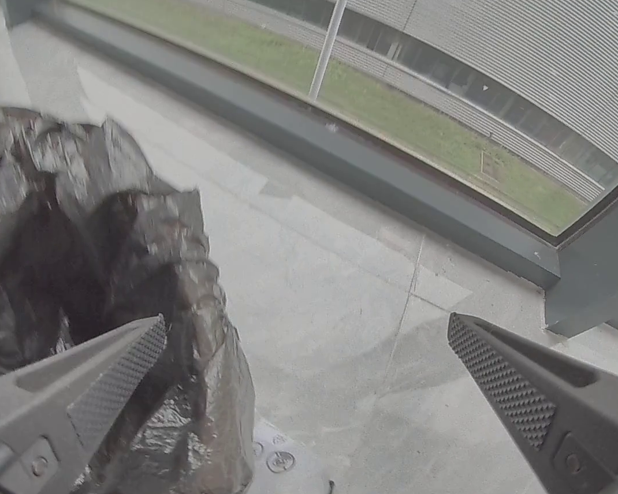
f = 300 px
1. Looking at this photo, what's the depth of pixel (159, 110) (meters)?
about 0.459 meters
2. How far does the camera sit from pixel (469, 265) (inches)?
about 18.1 inches
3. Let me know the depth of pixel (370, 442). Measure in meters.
about 0.315 meters
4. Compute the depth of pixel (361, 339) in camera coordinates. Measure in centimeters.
about 37.1 centimeters
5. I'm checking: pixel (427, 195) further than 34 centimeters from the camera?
yes
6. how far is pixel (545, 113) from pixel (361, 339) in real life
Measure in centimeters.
about 40.3 centimeters
